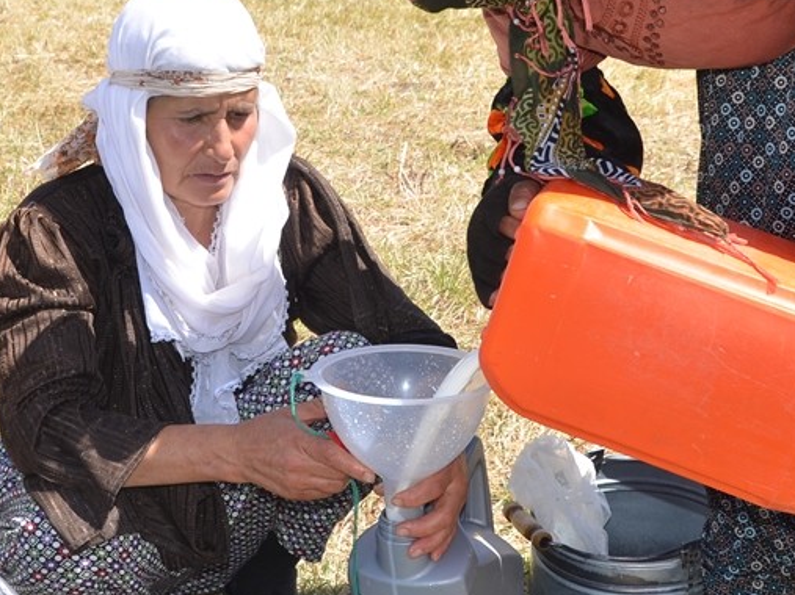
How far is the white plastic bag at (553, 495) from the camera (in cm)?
228.7
